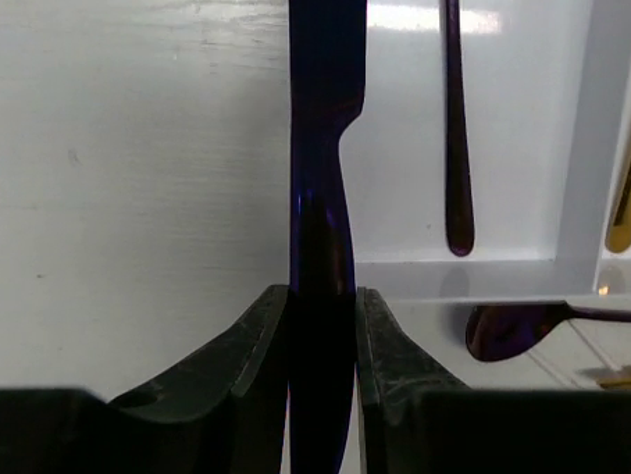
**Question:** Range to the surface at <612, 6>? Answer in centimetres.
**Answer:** Roughly 19.8 centimetres.

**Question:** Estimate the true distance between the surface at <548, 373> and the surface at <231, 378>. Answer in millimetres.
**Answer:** Roughly 211 millimetres.

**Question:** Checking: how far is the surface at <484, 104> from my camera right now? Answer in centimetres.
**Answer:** Roughly 20.9 centimetres.

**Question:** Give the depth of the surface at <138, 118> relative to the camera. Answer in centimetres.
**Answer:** Roughly 20.9 centimetres.

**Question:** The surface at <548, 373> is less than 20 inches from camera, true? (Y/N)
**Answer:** Y.

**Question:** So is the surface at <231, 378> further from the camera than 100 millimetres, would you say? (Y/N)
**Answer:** N.

